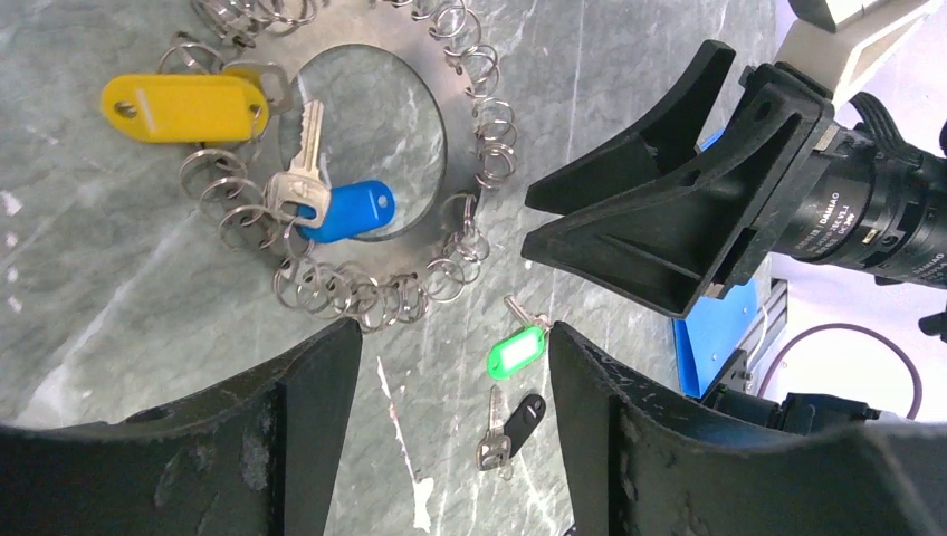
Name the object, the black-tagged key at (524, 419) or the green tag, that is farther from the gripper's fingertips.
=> the black-tagged key
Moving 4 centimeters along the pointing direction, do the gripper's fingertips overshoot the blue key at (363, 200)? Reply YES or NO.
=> NO
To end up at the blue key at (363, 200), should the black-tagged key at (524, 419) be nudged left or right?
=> left
